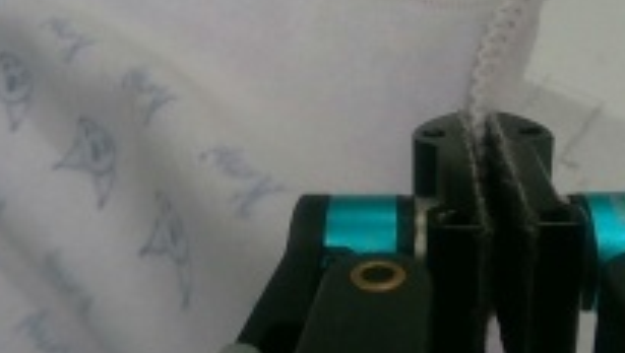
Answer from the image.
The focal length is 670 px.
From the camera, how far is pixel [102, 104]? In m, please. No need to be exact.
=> The camera is 0.20 meters from pixel [102, 104].
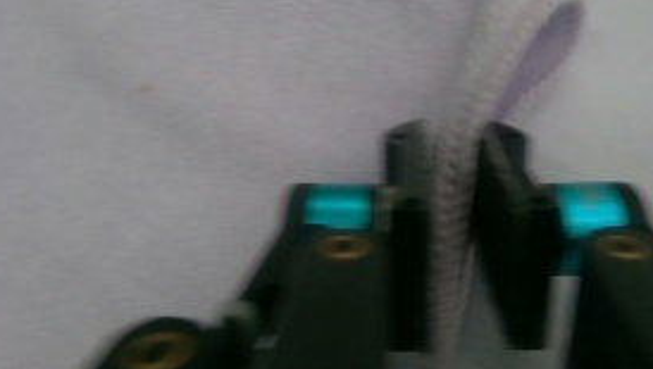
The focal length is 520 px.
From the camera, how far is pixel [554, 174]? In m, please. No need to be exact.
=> The camera is 0.11 meters from pixel [554, 174].
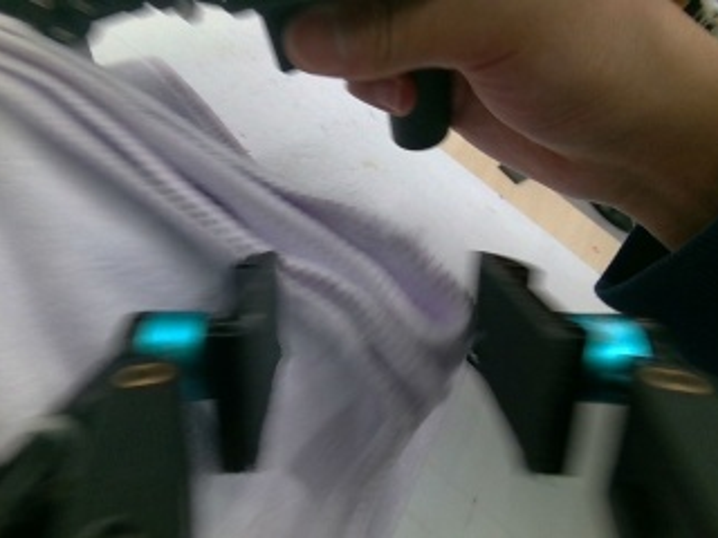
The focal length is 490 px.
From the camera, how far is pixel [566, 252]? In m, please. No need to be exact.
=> The camera is 0.31 meters from pixel [566, 252].
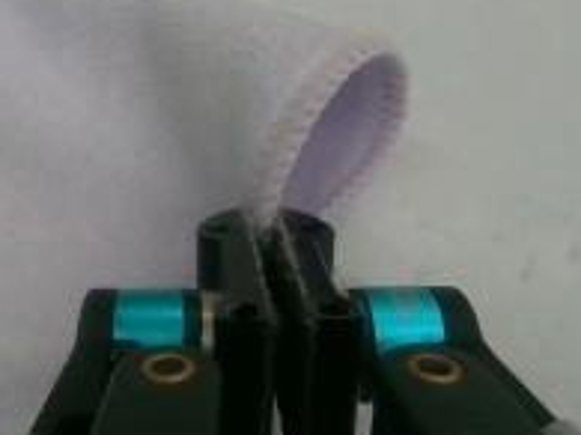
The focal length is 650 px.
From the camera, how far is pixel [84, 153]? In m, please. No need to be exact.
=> The camera is 0.13 meters from pixel [84, 153].
